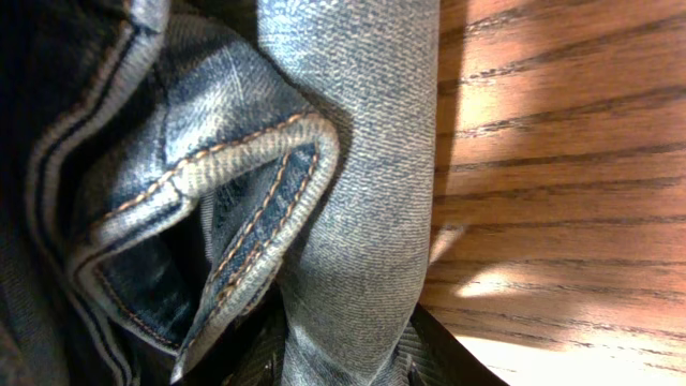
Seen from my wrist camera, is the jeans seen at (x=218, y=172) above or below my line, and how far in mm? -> 49 up
